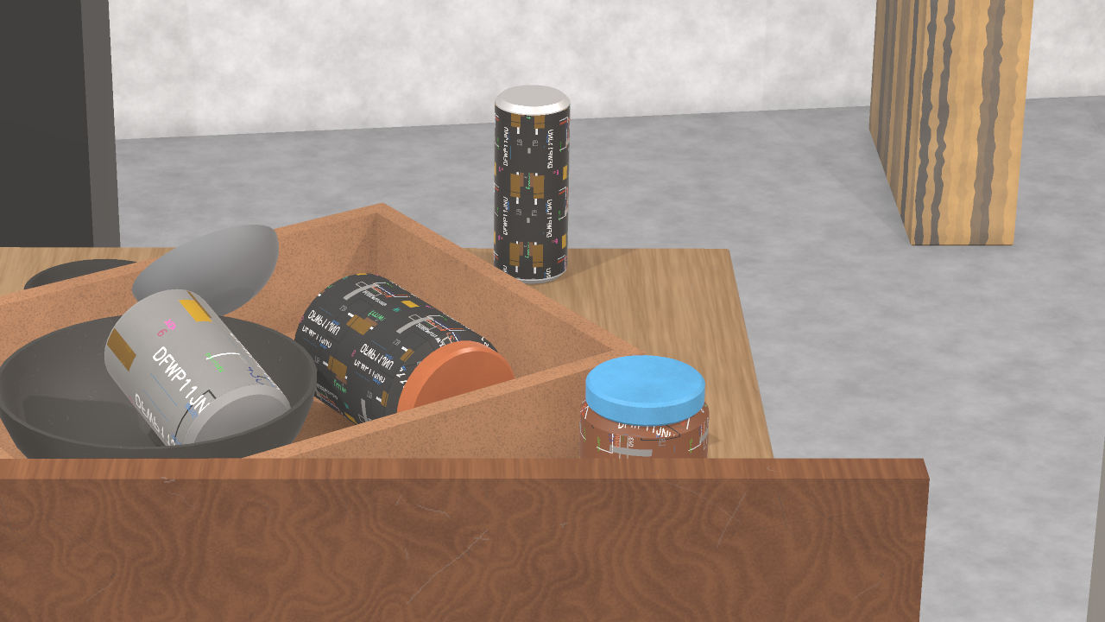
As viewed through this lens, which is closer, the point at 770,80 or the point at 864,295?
the point at 864,295

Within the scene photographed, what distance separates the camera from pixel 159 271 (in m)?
1.87

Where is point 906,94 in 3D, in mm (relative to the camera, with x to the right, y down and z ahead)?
(552, -337, 4639)

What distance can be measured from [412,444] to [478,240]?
2.85 m

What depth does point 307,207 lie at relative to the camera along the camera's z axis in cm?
470.5

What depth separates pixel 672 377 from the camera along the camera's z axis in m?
1.75

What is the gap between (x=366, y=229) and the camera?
2.04 meters

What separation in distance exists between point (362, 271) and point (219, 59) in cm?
295.1

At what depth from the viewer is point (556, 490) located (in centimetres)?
131.8

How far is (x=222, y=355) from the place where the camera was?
5.823 ft

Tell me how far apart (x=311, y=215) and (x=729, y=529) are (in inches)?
133.35

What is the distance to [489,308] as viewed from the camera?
76.68 inches

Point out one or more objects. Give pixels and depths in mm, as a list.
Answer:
- can (188,371): 1766 mm
- bowl (216,267): 1872 mm

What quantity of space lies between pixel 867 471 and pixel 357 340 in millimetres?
580

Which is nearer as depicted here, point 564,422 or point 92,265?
point 564,422

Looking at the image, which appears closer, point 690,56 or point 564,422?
point 564,422

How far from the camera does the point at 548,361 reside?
1.90 m

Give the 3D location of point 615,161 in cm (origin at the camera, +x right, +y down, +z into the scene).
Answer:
(10.5, -24.6, 490.8)
